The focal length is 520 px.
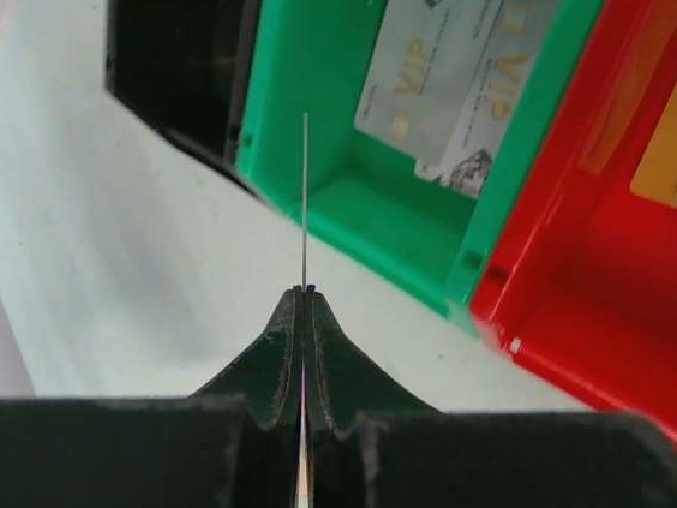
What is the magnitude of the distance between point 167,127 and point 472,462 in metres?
0.325

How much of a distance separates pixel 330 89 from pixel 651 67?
0.129 m

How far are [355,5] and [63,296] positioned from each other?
544mm

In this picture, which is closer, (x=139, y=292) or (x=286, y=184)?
(x=286, y=184)

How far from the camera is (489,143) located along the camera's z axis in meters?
0.229

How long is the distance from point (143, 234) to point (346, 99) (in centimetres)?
27.6

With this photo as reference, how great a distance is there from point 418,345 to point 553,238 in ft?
0.439

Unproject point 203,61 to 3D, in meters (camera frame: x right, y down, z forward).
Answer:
(-0.086, -0.122, 0.321)

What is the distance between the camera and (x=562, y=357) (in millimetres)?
199

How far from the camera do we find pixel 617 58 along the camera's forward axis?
135 millimetres

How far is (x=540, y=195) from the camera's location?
15.6cm

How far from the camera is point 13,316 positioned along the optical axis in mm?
769

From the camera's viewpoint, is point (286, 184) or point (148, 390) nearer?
point (286, 184)

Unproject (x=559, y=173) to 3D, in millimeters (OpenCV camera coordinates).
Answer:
(63, -23, 152)

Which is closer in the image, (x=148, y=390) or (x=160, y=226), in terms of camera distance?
(x=160, y=226)

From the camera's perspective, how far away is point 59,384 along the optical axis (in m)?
0.711

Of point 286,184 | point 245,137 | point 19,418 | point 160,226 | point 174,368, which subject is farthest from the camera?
point 174,368

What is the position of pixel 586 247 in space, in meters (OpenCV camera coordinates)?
(0.104, -0.003, 0.224)

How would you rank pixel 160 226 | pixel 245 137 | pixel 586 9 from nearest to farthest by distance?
pixel 586 9 → pixel 245 137 → pixel 160 226

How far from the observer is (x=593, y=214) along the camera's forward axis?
0.218 metres

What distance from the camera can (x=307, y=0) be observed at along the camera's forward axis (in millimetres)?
204

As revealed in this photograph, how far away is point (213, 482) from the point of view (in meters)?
0.030

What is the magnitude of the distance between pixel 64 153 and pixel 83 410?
0.565m
